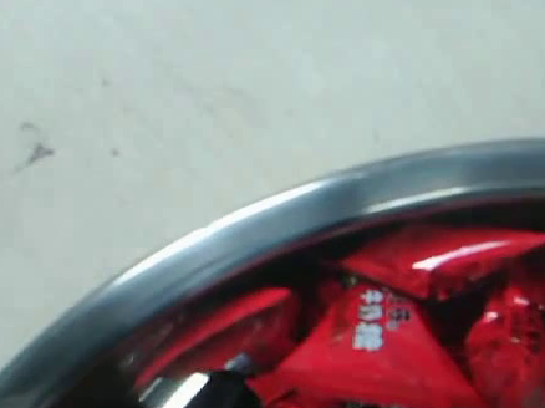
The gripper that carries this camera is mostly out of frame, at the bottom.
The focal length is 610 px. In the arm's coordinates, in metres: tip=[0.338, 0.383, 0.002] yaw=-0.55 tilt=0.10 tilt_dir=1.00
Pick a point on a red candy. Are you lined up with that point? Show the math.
Red candy: at (424, 260)
Going straight down, the gripper lands at: (326, 404)
Gap right in the picture: about 0.015 m
Gap up in the picture: about 0.034 m
Picture right, in the arm's axes = (cos(yaw), sin(yaw)) = (cos(-0.55), sin(-0.55)) = (0.853, -0.523)
Picture up, in the arm's axes = (-sin(yaw), cos(yaw)) = (0.523, 0.853)
Move = gap right * picture right + gap up * picture up = 0.015 * (0.853, -0.523) + 0.034 * (0.523, 0.853) = (0.031, 0.021) m
Target = tip + move = (0.338, 0.383) + (0.031, 0.021) = (0.369, 0.404) m
Length of the move = sqrt(0.031^2 + 0.021^2) = 0.037 m
Lined up (within 0.02 m)? 0.037 >= 0.02, so no
